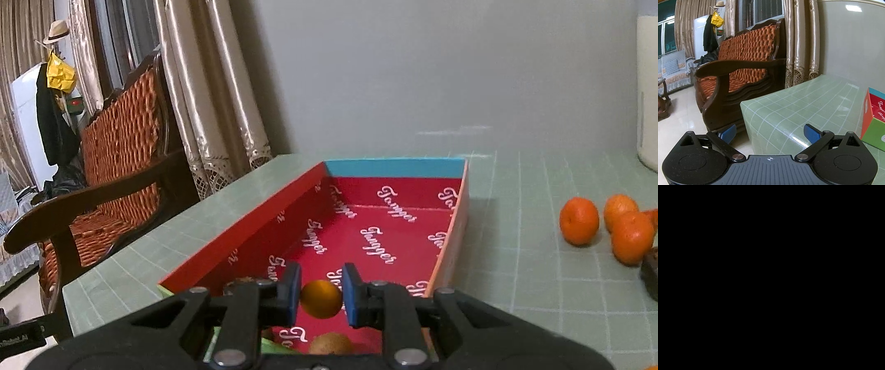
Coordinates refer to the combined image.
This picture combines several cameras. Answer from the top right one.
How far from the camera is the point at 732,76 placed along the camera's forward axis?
1.230m

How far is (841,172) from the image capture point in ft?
0.123

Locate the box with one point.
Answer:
(874, 120)

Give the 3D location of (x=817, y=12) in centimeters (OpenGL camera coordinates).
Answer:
(28.9, 50.1, -50.5)

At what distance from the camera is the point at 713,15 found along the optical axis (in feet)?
5.234

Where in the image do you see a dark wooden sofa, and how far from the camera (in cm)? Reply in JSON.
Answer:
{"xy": [744, 67], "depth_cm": 55.7}

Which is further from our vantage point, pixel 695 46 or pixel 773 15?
pixel 695 46

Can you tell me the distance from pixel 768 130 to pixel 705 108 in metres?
0.459

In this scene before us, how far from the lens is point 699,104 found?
585 millimetres

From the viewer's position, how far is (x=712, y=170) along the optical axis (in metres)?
0.041

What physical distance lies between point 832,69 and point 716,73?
2.191 ft

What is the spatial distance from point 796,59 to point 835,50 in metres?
0.264

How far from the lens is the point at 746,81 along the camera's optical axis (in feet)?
3.252

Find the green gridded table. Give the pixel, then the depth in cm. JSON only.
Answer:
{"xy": [785, 108], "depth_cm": 27.2}

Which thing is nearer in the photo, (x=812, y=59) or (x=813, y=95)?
(x=813, y=95)

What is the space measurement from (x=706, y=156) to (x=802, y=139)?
0.535 ft

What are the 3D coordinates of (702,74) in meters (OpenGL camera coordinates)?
(-0.310, 0.082, -0.422)

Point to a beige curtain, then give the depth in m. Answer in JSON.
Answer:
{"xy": [801, 45], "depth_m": 0.588}

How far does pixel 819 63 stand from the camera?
629mm

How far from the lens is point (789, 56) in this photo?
0.642 metres

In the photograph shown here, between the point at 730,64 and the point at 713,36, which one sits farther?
the point at 713,36
